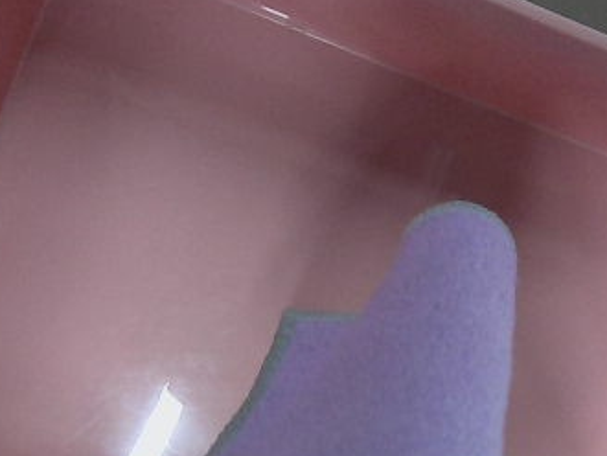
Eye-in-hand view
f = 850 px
Guess how far the point at (300, 168) is from the lens. Measure in m. Just the number.
0.336

Verify: the point at (63, 124) has smaller depth from the camera than the point at (508, 262). Answer yes or no.
no

How far does the point at (300, 168) sit from the point at (508, 262) (m)? Just the number.
0.207

Estimate the distance between the camera and the point at (271, 307). Measure in m. Just the number.
0.336

